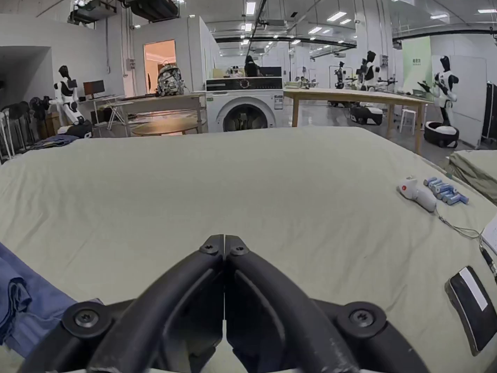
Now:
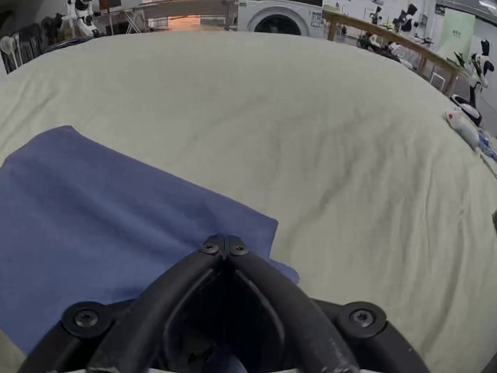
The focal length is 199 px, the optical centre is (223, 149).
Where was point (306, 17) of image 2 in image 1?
[269, 101]
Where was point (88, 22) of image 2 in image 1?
[73, 108]
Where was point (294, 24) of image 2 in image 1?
[259, 110]
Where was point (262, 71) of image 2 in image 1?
[213, 199]
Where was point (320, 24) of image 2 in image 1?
[283, 105]
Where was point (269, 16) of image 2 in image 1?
[235, 106]
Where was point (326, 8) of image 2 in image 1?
[288, 87]
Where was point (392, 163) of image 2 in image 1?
[312, 283]
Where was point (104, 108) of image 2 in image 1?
[88, 246]
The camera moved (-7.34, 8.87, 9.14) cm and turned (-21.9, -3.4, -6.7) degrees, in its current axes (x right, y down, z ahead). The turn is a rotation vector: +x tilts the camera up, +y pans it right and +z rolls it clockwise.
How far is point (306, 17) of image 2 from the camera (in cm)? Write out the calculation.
Same point in image 1: (269, 101)
Lens distortion: too large to triangulate
Estimated depth ≈ 108.2 cm
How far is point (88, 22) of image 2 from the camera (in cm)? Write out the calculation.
Same point in image 1: (73, 108)
Lens distortion: too large to triangulate
Estimated depth ≈ 259.8 cm
